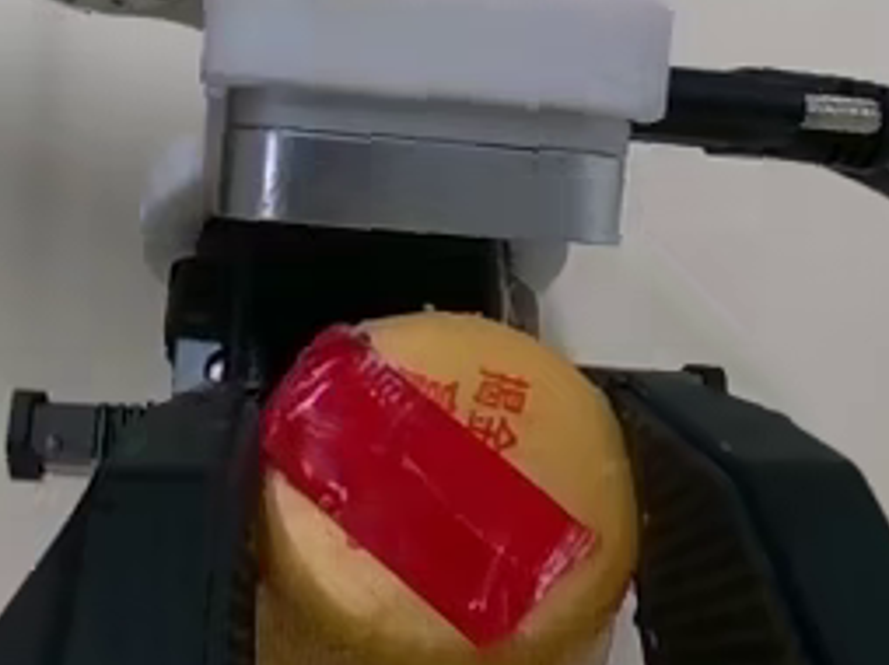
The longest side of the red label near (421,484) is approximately 2 cm.
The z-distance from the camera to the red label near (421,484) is 9 cm.
